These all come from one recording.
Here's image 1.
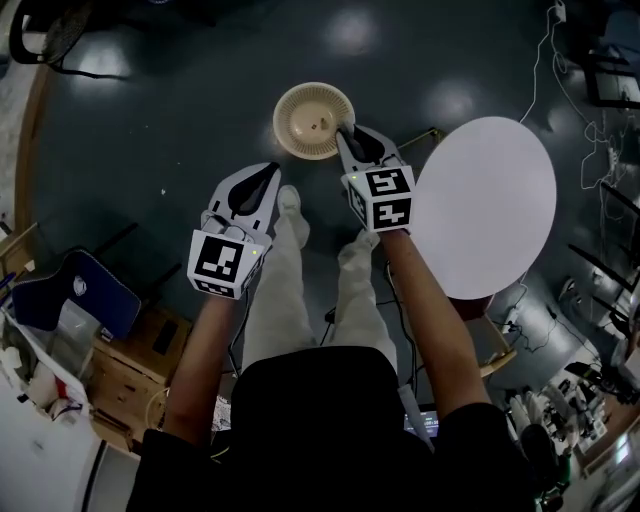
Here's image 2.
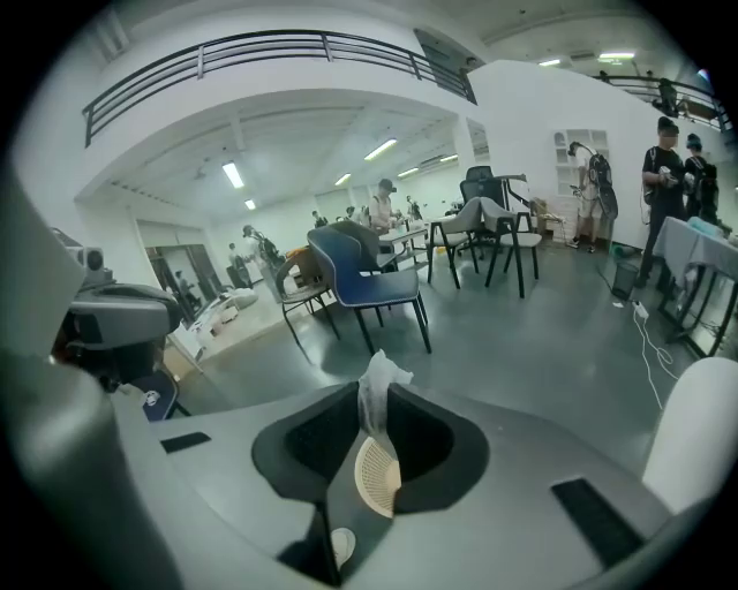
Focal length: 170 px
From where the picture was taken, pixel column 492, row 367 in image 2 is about 0.8 m away.
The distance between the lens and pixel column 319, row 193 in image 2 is 4.7 m.
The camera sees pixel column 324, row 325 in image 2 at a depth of 1.7 m.
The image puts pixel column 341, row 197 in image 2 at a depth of 4.9 m.
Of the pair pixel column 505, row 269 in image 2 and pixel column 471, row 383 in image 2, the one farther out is pixel column 505, row 269 in image 2.
